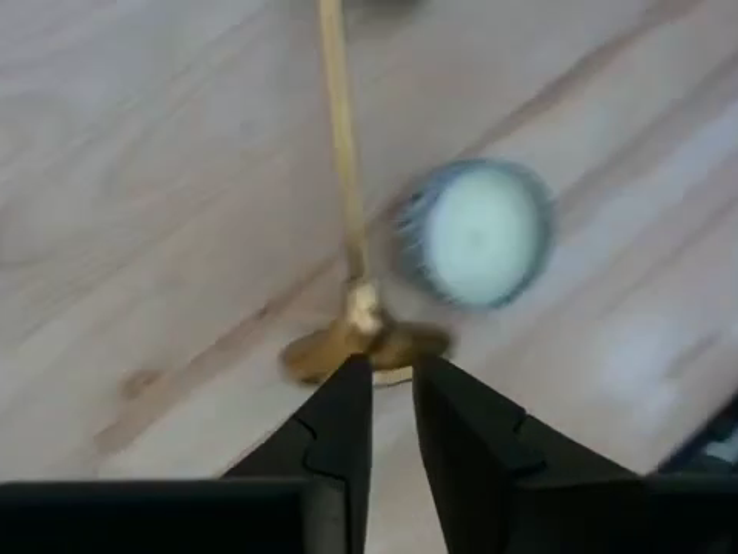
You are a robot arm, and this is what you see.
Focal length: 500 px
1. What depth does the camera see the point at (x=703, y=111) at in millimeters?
It's roughly 266 millimetres from the lens.
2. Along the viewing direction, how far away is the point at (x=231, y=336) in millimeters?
The camera is 204 millimetres from the point at (x=231, y=336).
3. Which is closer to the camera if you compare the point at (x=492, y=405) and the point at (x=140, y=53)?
the point at (x=492, y=405)
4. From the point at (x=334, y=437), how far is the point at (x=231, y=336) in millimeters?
~146 millimetres
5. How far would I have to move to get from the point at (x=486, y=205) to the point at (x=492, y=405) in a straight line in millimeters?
It's about 130 millimetres.
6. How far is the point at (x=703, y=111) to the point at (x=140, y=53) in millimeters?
Roughly 271 millimetres in a straight line.
